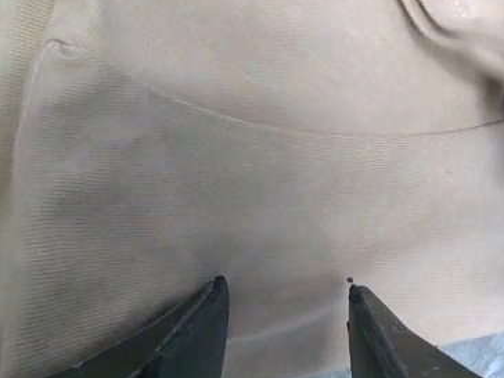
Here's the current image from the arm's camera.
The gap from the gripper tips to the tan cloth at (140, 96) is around 6 centimetres.
